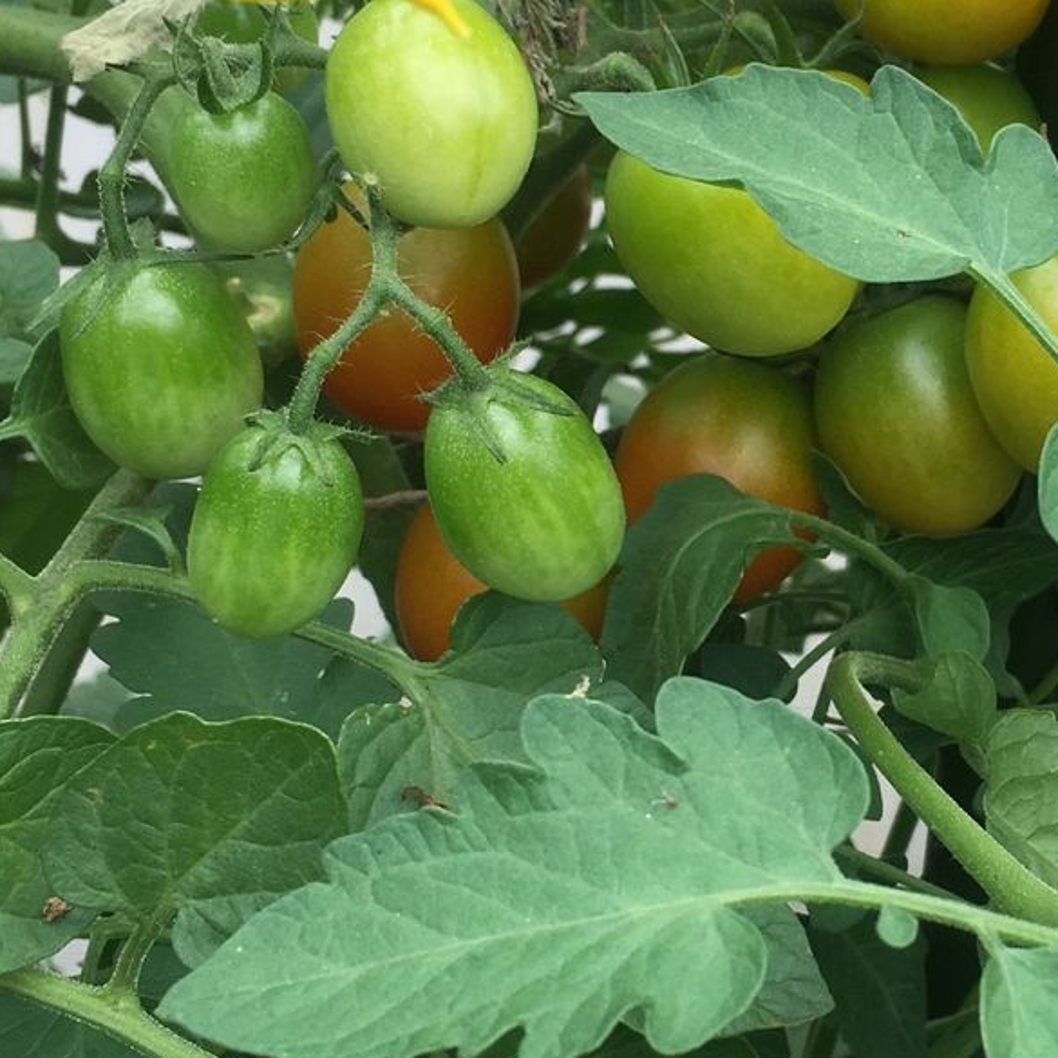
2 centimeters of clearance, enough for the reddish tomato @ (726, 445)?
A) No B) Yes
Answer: A) No
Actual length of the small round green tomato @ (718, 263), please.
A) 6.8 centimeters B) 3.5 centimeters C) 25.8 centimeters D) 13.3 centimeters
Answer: B) 3.5 centimeters
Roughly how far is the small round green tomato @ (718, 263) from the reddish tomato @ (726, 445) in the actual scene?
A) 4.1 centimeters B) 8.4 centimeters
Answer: A) 4.1 centimeters
